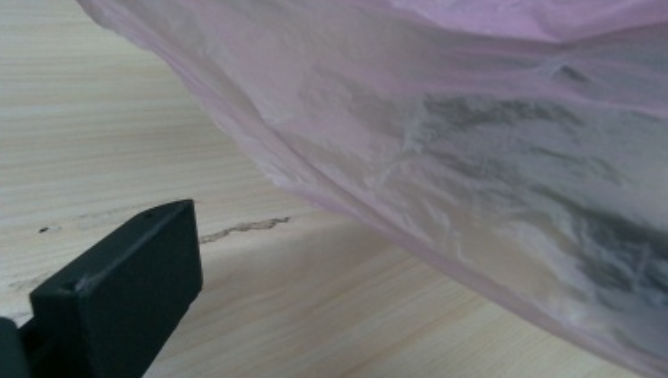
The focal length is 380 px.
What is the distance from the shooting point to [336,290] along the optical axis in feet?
0.507

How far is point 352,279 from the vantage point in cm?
16.0

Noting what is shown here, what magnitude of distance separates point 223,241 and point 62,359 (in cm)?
10.7

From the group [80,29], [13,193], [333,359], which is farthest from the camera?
[80,29]

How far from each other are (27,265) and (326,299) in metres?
0.106

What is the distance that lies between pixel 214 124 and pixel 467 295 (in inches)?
6.41

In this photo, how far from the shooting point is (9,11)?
27.5 centimetres

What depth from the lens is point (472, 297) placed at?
0.166 m

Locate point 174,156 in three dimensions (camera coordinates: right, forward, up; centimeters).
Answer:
(-8.0, 19.6, 1.7)

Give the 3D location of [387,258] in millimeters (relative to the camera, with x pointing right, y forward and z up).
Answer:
(25, 173, -32)

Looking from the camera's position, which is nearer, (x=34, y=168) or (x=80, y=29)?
(x=34, y=168)

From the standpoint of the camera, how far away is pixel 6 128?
0.609ft

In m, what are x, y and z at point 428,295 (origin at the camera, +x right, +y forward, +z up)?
(0.040, 0.162, -0.046)

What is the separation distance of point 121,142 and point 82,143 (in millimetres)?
16

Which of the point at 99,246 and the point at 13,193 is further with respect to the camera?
the point at 13,193

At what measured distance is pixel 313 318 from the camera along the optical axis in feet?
0.469

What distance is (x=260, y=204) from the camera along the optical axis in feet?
0.599

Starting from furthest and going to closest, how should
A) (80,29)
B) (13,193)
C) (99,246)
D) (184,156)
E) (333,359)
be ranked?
1. (80,29)
2. (184,156)
3. (13,193)
4. (333,359)
5. (99,246)

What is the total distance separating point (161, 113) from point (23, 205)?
3.37 inches

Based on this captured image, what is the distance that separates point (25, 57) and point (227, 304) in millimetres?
212

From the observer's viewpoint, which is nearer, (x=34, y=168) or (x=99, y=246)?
(x=99, y=246)

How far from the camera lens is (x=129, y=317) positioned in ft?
0.209

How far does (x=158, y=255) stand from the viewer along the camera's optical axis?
2.80 inches
